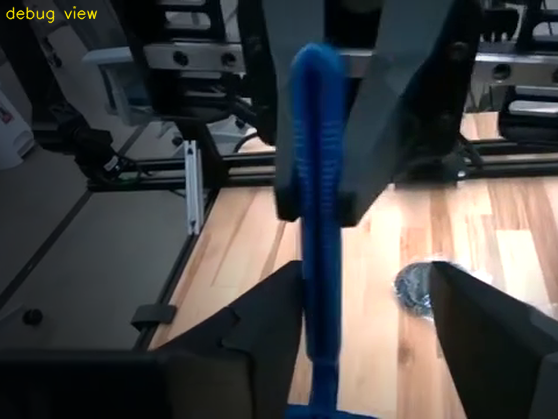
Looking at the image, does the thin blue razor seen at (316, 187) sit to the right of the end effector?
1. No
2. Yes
1.

